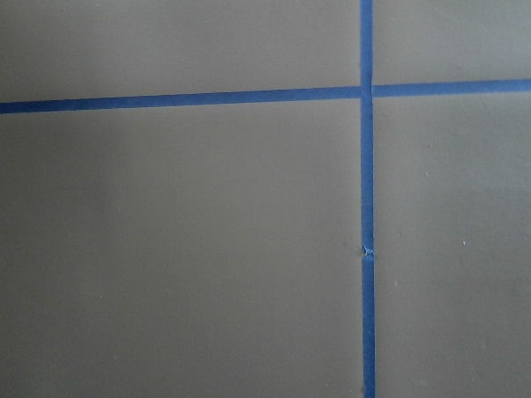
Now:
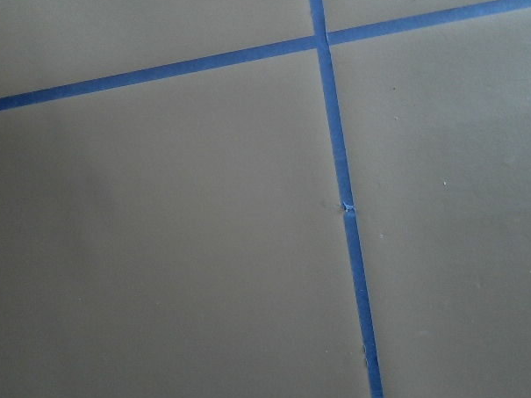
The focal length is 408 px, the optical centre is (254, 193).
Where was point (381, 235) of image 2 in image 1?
[395, 283]
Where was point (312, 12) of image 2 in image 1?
[361, 64]
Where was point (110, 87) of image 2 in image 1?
[162, 105]
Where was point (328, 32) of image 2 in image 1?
[373, 85]
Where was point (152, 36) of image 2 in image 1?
[208, 64]
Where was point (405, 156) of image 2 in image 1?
[430, 212]
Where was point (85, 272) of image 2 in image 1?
[111, 273]
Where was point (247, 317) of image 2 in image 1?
[256, 340]
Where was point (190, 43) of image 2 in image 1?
[243, 76]
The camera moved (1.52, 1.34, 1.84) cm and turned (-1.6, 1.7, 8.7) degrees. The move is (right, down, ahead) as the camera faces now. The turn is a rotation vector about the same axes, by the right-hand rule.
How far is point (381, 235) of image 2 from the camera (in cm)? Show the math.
In image 1: (395, 283)
Lens distortion: small
Without the rotation = (395, 283) rotated by (1.6, -1.7, -8.7) degrees = (392, 249)
Parallax in y = 249 - 235 = 14 px
Pixels from centre = 249 - 193 = 56 px
Depth = (focal length * move down - pixels from centre * move ahead) / parallax = (408 * 1.34 - 56 * 1.84) / 14 = (546.72 - 103.04) / 14 = 443.68 / 14 = 31.7 cm
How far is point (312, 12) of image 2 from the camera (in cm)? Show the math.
In image 1: (361, 64)
Lens distortion: small
Without the rotation = (361, 64) rotated by (1.6, -1.7, -8.7) degrees = (328, 38)
Parallax in y = 38 - 12 = 26 px
Pixels from centre = 38 - 193 = -155 px
Depth = (focal length * move down - pixels from centre * move ahead) / parallax = (408 * 1.34 - (-155) * 1.84) / 26 = (546.72 - (-285.2)) / 26 = 831.92 / 26 = 32.0 cm
